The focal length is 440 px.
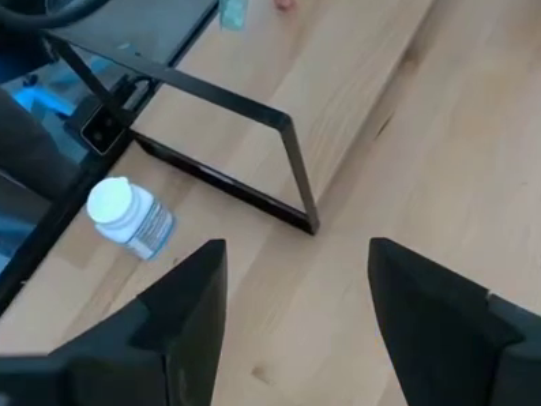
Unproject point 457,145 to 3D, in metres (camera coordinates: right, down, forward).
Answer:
(0.172, -0.054, 0.402)

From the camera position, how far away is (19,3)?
3.093 feet

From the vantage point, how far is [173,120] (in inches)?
16.38

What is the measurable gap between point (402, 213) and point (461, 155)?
78 millimetres

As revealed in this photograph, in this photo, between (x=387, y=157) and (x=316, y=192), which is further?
(x=387, y=157)

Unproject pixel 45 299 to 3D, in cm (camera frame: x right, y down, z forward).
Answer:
(-21.5, 9.1, 41.7)

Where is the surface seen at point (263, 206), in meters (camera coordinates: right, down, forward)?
(-0.007, 0.003, 0.405)

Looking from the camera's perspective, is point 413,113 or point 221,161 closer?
point 221,161

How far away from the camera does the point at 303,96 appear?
0.400 m

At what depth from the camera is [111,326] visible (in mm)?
63

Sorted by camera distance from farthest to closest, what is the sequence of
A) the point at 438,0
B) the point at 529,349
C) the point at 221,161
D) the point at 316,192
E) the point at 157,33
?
the point at 157,33, the point at 438,0, the point at 221,161, the point at 316,192, the point at 529,349

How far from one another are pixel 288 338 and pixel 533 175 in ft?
0.832

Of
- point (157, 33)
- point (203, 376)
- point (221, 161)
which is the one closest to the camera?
point (203, 376)

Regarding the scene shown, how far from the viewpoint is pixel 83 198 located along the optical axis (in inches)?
17.97

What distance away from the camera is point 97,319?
40.0 centimetres

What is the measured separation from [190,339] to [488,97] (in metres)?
0.430

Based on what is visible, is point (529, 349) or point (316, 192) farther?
point (316, 192)

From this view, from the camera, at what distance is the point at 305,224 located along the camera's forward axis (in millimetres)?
382

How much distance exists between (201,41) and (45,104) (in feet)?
3.975

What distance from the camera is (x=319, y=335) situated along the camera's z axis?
359mm

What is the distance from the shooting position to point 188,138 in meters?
0.405

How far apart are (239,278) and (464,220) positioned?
0.657ft

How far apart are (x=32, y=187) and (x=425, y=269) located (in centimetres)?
112.7
